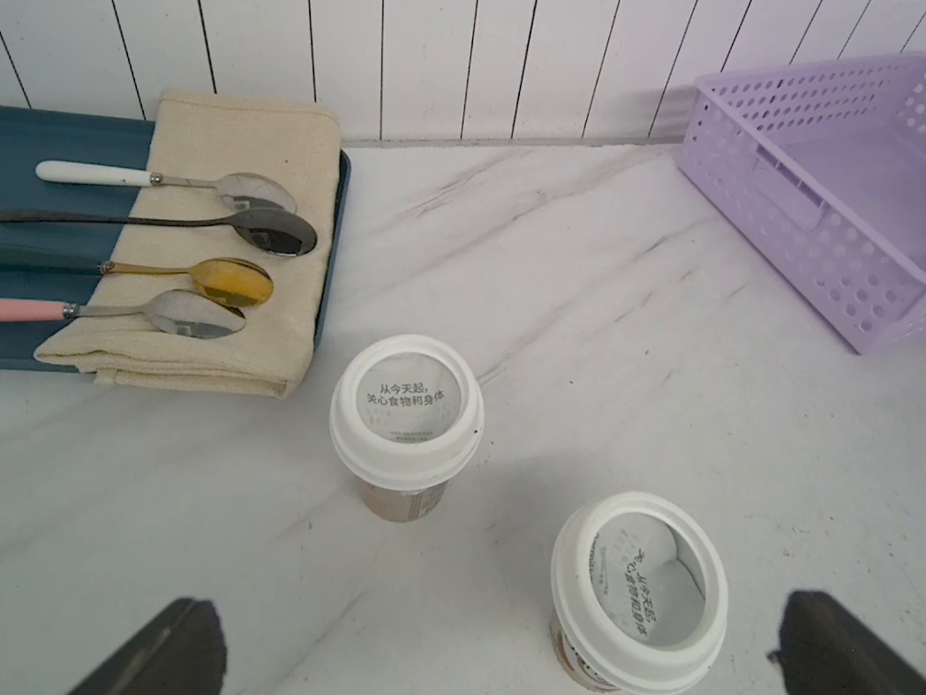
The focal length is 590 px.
does the white-lidded yogurt cup located at (633,574) fall within 0.4 m of gripper tips
Answer: Yes.
From the wrist camera view, how far is the beige woven cloth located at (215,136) from the fingertips (m)?
Answer: 0.436 m.
